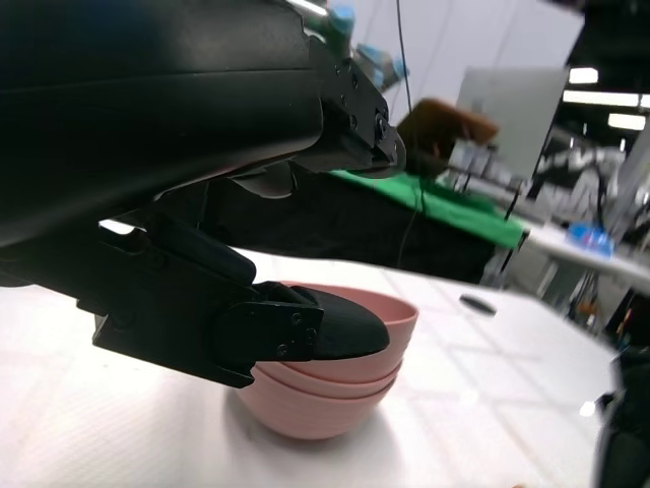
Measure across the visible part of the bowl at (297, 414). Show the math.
Real size ≈ 8.0 cm
Opposite edges: (240, 398), (369, 413)
Apparent size = √((369 - 240)² + (413 - 398)²) = 130 px
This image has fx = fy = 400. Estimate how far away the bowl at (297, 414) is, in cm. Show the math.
Distance = focal length · real size / apparent size = 400 · 8.0 / 130 = 24.6 cm
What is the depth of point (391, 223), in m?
0.956
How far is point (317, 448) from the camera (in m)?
0.263
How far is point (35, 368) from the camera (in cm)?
25.3
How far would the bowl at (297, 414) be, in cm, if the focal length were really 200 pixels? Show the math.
Distance = focal length · real size / apparent size = 200 · 8.0 / 130 = 12.3 cm
